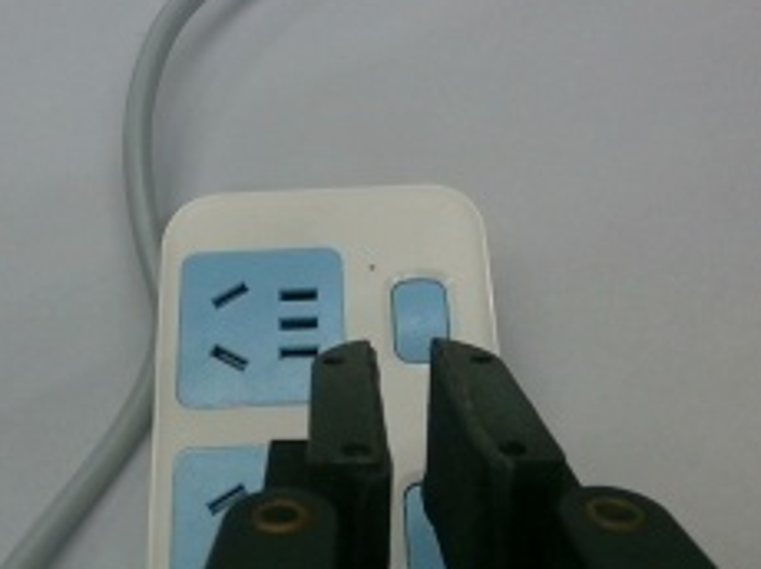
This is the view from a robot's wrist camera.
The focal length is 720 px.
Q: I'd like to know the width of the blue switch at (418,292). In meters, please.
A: 0.01 meters
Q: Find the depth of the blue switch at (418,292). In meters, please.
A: 0.15 meters
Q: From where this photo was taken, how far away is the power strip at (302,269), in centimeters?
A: 15 centimeters
